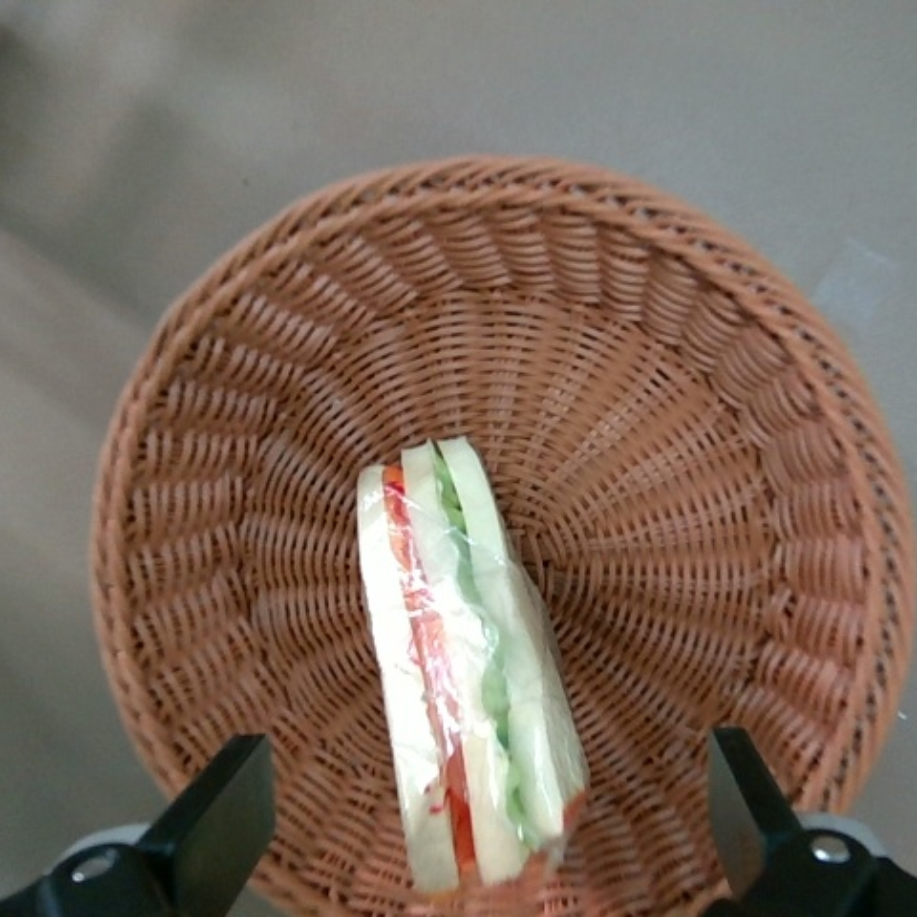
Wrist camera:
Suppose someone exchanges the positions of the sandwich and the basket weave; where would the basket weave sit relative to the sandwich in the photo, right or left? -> left
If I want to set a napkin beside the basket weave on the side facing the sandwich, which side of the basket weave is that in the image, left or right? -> left
